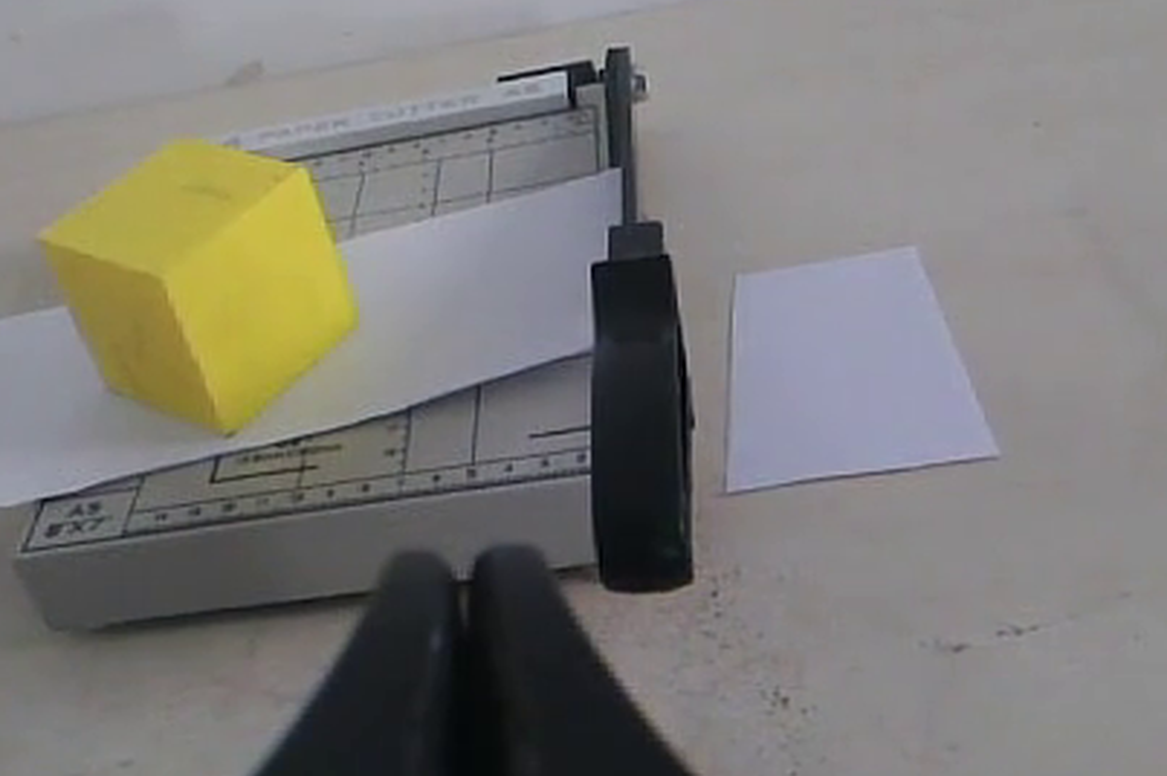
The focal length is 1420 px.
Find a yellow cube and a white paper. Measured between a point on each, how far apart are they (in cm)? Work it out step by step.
Yellow cube: pixel (201, 273), depth ~ 40.4 cm
White paper: pixel (852, 386), depth ~ 44.0 cm
Offset across the image ~ 19.7 cm
Depth offset = 44.0 - 40.4 = 3.6 cm
Total distance = sqrt(offset across the image**2 + depth offset**2) = sqrt(19.7**2 + 3.6**2) = 20.0 cm
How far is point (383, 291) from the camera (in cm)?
47.0
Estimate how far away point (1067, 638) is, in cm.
34.9
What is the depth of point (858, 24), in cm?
63.2
